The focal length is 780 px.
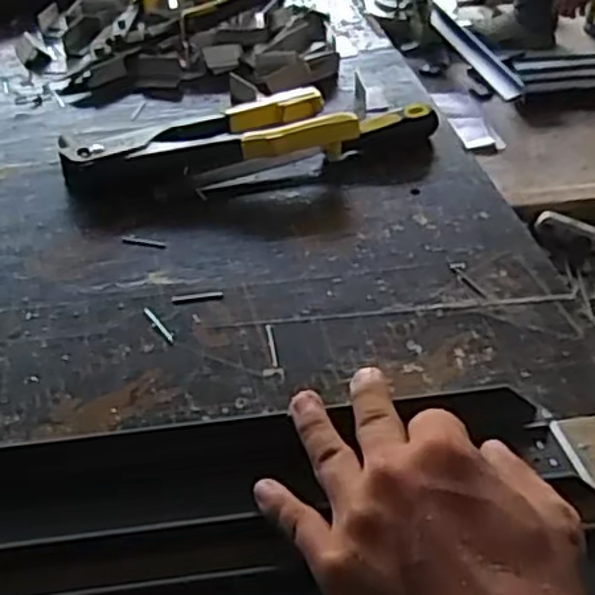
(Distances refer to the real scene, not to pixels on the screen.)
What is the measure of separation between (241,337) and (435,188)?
0.752ft

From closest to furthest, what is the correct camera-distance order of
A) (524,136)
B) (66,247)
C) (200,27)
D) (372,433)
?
(372,433) → (66,247) → (200,27) → (524,136)

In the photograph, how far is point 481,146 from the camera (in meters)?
2.129

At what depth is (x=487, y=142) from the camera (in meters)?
2.150

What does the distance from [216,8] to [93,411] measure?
1.661 feet

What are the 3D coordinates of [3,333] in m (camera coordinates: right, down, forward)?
(-0.199, 0.025, 0.512)

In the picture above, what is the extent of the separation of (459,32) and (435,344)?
2241mm

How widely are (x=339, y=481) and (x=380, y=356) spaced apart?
17.9 centimetres

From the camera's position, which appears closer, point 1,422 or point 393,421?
point 393,421

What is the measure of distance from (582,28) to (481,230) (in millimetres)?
2215

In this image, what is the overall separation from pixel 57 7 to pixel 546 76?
1.846 meters

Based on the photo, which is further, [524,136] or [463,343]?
[524,136]

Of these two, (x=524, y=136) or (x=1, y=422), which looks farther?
(x=524, y=136)

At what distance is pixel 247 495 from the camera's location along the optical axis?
37.2cm

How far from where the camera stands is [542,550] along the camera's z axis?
30.1 cm

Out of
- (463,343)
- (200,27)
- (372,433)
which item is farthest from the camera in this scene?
(200,27)

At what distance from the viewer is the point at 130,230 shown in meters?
0.592

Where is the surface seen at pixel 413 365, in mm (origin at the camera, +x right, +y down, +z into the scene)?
(70, 41, 506)

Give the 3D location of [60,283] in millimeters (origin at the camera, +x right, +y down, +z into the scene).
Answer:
(-172, -10, 550)

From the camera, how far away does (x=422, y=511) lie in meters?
0.305

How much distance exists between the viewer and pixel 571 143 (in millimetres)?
2179

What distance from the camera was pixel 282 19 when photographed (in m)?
0.845

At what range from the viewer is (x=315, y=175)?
0.659m
